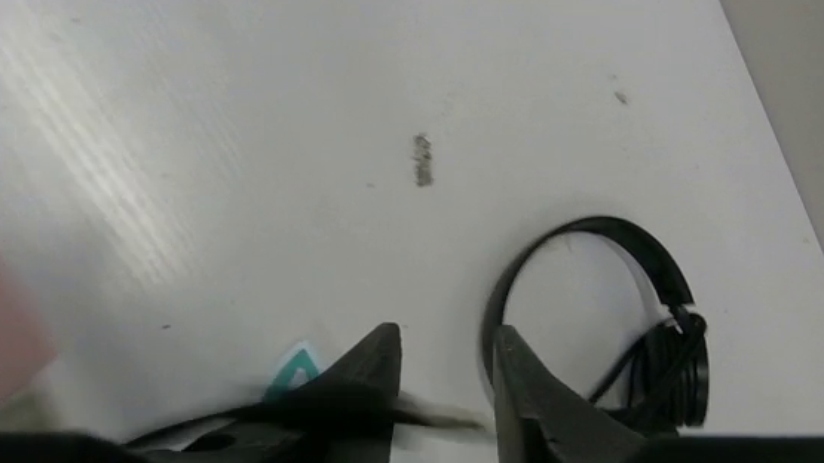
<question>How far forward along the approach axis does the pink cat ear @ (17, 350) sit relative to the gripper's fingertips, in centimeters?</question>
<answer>4.8</answer>
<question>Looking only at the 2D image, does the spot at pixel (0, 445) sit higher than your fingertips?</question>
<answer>no</answer>
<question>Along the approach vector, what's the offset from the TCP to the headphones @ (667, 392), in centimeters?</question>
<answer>8.5</answer>
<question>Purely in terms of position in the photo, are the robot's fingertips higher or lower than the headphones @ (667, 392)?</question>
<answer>higher</answer>
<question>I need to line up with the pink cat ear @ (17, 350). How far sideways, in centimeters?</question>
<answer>left: 18.9</answer>
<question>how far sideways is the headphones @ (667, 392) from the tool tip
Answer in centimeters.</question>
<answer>right: 12.6</answer>
